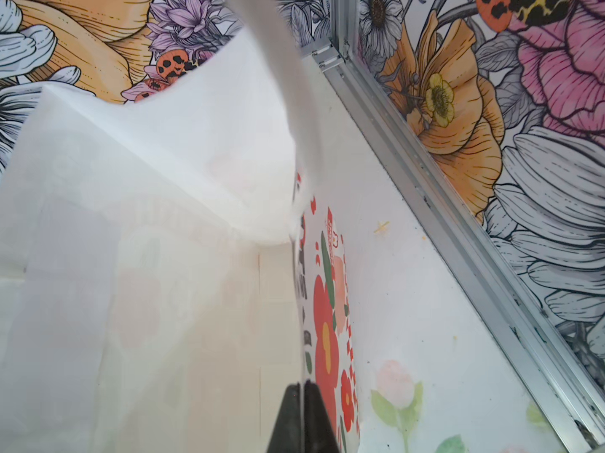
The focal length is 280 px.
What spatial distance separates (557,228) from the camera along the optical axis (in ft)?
0.98

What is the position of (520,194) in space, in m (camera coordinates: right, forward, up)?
(0.249, 0.326, 0.033)

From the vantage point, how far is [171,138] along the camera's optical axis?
0.494 feet

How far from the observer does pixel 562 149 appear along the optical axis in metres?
0.26

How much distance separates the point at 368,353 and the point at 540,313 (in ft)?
0.77

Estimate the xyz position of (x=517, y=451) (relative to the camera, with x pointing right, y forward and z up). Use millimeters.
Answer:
(219, 278, -214)

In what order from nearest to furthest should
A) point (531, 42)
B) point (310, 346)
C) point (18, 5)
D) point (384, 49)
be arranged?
1. point (310, 346)
2. point (531, 42)
3. point (18, 5)
4. point (384, 49)

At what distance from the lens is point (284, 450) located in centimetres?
6.2

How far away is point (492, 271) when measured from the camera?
1.231ft

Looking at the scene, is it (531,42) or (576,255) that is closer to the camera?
(531,42)

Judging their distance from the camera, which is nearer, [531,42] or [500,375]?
[531,42]

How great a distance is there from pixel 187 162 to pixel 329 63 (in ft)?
1.41

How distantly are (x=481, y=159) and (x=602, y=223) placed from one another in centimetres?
13.8

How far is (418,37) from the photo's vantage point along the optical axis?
0.38 meters

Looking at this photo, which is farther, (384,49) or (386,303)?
(384,49)

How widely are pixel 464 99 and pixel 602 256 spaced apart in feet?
0.68

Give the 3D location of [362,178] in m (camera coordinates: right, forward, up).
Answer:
(0.085, 0.406, 0.061)

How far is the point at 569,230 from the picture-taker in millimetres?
287

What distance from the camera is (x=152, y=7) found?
39.1 cm

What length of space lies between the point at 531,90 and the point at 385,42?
25.2cm

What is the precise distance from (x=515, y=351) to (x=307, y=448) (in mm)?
356

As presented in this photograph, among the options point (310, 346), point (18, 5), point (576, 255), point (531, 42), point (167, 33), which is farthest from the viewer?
point (167, 33)

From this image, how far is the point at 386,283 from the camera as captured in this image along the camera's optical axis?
1.151 feet
